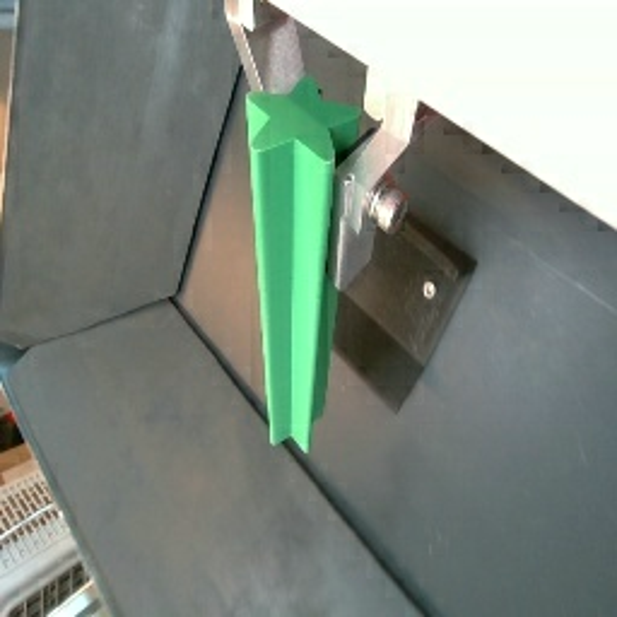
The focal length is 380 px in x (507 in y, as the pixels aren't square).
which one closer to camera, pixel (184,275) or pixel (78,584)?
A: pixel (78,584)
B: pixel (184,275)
B
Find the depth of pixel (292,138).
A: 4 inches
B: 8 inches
A
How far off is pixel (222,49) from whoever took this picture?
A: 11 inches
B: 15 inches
B
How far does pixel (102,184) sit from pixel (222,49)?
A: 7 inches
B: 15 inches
A
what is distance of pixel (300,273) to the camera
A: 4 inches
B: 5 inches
B
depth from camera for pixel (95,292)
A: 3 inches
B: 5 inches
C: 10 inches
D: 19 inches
D
